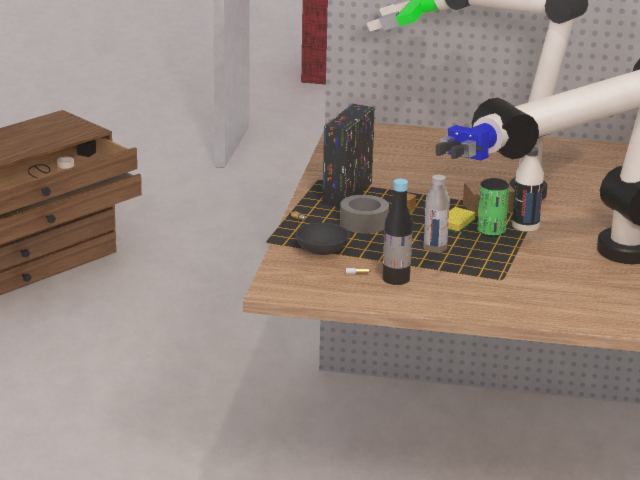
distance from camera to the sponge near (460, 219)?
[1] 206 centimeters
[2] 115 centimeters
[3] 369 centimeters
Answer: [3] 369 centimeters
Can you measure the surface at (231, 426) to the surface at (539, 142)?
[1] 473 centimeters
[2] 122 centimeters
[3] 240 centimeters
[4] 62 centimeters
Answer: [2] 122 centimeters
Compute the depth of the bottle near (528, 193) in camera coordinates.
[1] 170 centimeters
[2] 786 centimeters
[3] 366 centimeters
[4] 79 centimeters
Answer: [3] 366 centimeters
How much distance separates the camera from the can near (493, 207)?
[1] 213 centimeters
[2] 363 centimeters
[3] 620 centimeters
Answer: [2] 363 centimeters
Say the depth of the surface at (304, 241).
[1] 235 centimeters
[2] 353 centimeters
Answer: [2] 353 centimeters
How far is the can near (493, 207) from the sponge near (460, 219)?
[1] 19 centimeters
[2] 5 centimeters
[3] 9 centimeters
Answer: [3] 9 centimeters
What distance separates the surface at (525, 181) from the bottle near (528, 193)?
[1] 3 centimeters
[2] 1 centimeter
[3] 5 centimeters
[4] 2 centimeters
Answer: [1] 3 centimeters
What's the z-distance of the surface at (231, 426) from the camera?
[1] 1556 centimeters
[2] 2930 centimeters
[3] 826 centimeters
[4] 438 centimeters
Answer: [4] 438 centimeters
